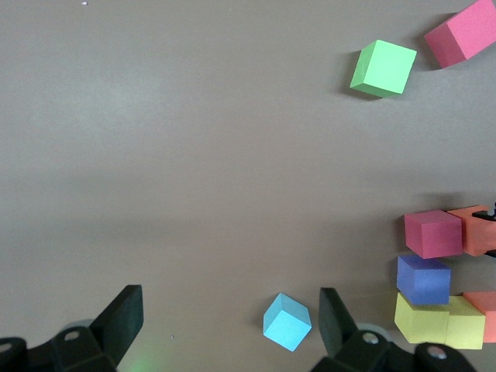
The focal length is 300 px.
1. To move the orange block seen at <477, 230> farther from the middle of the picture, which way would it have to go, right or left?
right
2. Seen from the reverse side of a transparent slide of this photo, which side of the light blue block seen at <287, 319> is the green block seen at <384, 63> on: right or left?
left
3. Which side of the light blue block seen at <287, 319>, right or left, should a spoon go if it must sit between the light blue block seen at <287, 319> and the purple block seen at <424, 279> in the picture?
right
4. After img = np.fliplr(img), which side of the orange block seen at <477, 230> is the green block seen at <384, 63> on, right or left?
right
